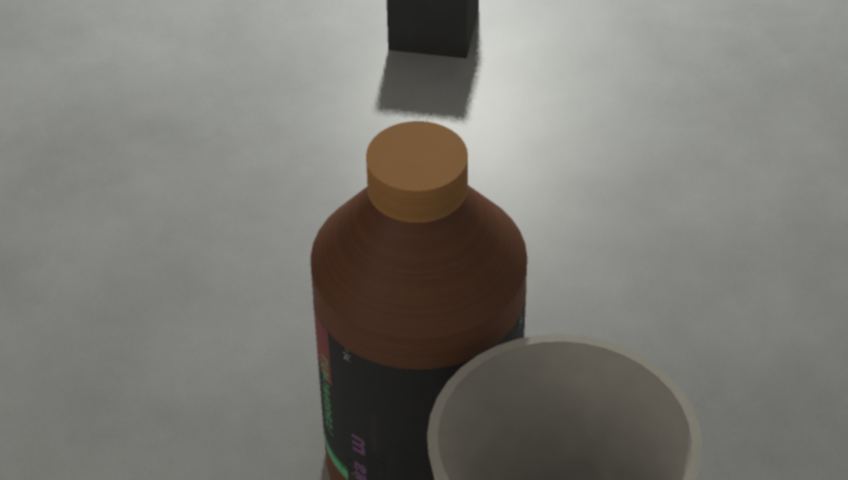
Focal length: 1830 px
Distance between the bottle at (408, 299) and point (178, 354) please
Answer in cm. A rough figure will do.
16 cm

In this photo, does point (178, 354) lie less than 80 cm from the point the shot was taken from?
yes

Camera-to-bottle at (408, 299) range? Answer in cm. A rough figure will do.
54 cm

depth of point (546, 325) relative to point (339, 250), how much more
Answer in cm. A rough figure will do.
12 cm

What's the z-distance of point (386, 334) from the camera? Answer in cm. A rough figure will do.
55 cm

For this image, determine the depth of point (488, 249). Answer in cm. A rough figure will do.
55 cm

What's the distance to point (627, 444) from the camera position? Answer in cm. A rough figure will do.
57 cm

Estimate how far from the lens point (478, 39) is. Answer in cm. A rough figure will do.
79 cm

